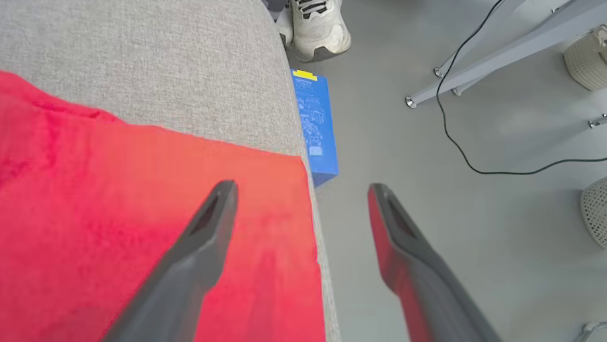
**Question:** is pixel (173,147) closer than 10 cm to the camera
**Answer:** no

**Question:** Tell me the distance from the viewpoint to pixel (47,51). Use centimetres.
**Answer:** Close to 19.1 cm.

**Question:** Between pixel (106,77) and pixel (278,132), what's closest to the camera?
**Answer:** Pixel (106,77) is nearer the lens.

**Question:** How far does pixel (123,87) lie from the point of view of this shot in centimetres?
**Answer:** Somewhere near 21.1 cm.

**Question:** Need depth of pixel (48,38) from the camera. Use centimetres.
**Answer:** 19.5 cm.

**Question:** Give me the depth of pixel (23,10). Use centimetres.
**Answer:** Looks like 19.2 cm.

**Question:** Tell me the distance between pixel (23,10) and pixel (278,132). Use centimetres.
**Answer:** Just about 19.2 cm.

